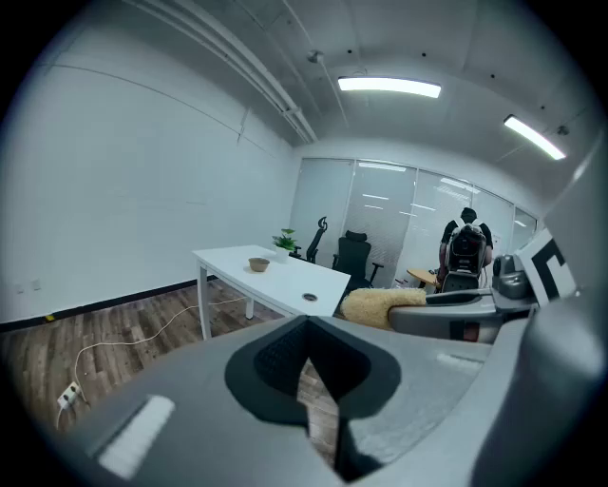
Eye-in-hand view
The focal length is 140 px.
> How far does the camera sit from pixel x=313, y=187, in feet? A rough figure will do.
Close to 9ft.
> Pixel x=299, y=224 is how far from the camera, in feet? A rough figure will do.
About 9ft.
> How much distance separates the camera from pixel x=371, y=178, in feet? A rough figure will do.
Depth: 7ft.
> Pixel x=403, y=157 is how far from the camera, in feet? A rough figure will do.
6ft or so.
> How distant is pixel x=403, y=157 from pixel x=313, y=187, in feet? A rough figure will do.
Just about 6ft.
